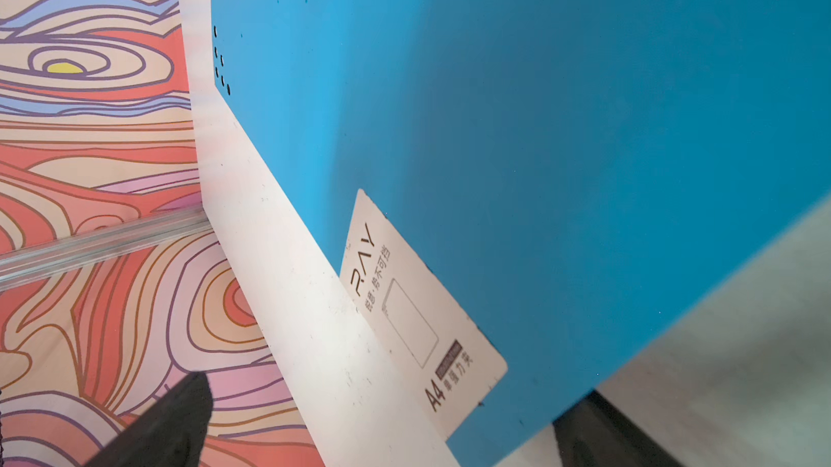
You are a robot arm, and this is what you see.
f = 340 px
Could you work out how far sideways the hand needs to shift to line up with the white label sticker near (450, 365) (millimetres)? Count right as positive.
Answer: 27
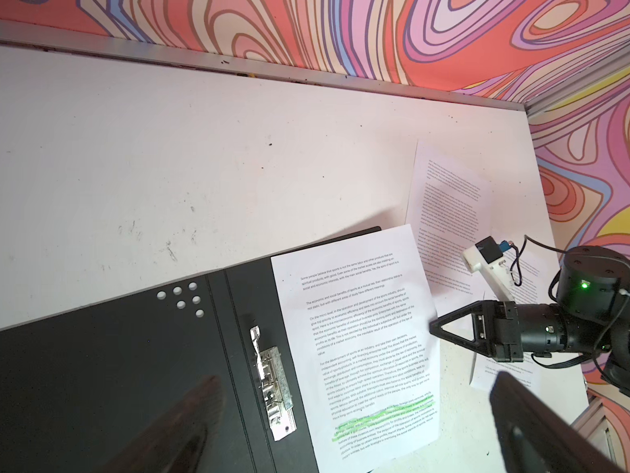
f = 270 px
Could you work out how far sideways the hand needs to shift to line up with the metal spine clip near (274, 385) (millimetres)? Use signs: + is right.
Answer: -92
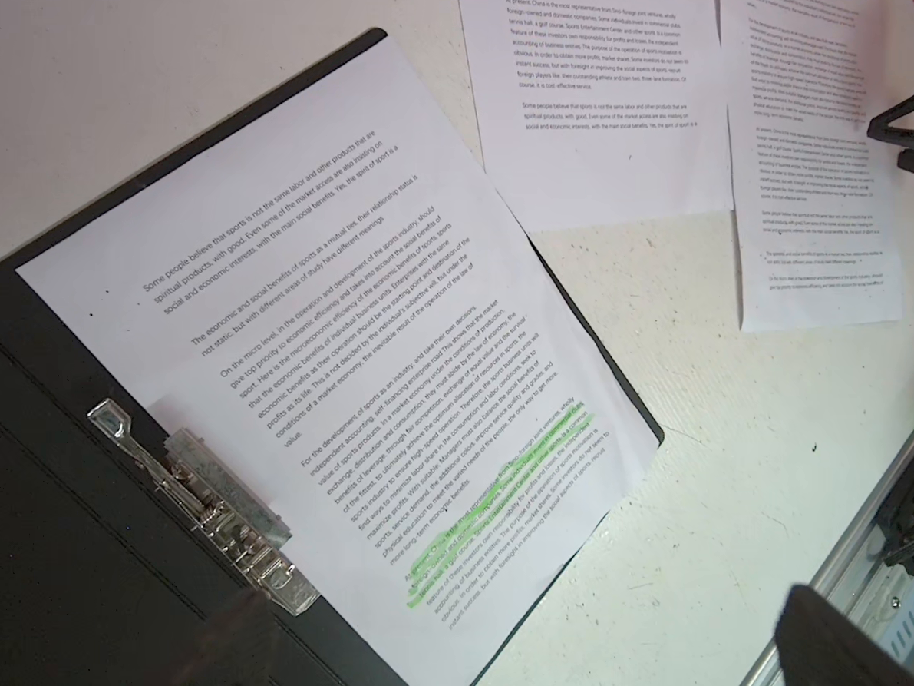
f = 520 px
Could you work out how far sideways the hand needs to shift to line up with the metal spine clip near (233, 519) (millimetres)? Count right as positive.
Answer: -136
